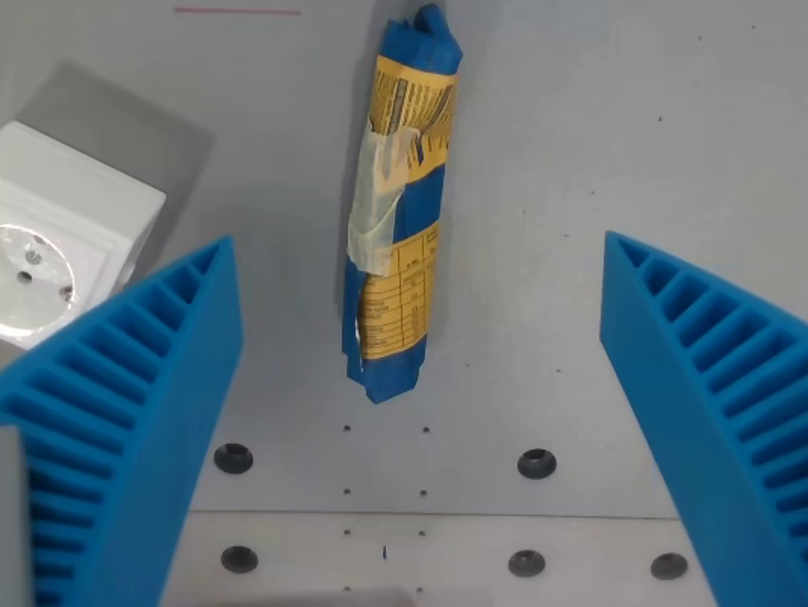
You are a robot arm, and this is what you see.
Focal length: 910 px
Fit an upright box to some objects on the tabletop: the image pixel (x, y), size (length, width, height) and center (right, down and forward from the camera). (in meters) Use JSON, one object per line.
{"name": "blue and yellow wrapper", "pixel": [388, 295], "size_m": [0.151, 0.034, 0.035], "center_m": [-0.003, -0.036, 0.350]}

